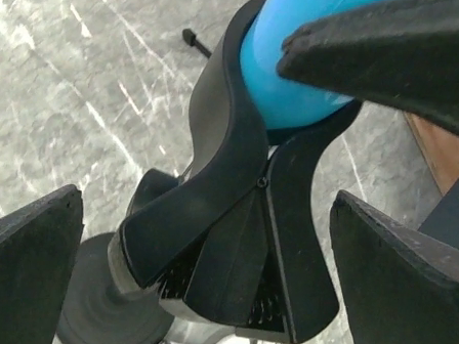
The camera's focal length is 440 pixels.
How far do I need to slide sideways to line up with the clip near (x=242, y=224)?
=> 0.011 metres to the right
